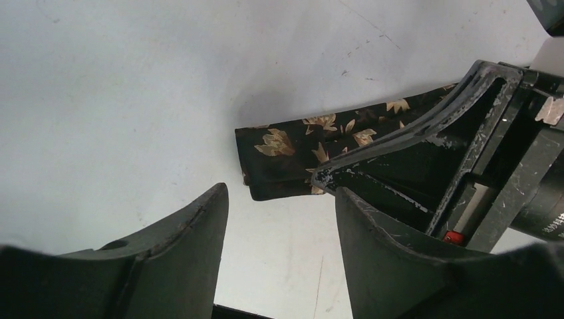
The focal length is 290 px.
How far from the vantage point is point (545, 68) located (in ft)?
0.42

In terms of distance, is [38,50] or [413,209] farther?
[38,50]

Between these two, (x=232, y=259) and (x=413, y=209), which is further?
(x=232, y=259)

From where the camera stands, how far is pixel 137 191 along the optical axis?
219 millimetres

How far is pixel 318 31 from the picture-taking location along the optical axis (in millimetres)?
268

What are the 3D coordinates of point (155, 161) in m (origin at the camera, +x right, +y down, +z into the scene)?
(-0.100, 0.001, 0.223)

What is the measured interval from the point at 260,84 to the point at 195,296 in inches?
7.49

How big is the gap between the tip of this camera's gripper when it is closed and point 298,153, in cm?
8.2

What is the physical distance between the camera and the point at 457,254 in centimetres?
6.3

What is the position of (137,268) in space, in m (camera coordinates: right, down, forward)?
(-0.030, 0.022, 0.059)

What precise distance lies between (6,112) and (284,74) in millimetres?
201

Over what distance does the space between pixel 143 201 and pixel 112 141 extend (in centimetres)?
5.0

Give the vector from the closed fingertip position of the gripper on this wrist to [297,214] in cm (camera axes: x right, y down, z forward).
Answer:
(1.6, 3.5, 12.8)

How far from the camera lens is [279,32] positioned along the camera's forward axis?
253 mm

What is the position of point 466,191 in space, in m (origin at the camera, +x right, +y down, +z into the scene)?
(0.086, 0.015, 0.134)

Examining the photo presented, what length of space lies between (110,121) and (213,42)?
10.0cm

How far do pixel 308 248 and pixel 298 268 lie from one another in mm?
23

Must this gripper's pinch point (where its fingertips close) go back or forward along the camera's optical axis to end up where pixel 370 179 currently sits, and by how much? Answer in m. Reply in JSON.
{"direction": "forward", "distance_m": 0.023}

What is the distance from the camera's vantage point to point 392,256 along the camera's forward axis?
7.2cm

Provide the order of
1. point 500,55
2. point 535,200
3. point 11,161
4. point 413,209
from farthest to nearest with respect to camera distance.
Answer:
1. point 500,55
2. point 11,161
3. point 413,209
4. point 535,200

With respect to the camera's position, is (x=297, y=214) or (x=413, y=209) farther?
(x=297, y=214)

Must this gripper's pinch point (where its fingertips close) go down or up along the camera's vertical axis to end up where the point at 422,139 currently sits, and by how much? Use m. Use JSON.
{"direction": "up", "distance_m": 0.028}

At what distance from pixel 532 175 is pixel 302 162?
139mm

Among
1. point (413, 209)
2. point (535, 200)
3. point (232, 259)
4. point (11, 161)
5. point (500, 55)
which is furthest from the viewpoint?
point (500, 55)

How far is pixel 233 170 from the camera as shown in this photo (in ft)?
0.81

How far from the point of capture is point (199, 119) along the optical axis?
0.23m

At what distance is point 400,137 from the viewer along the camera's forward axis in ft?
0.53
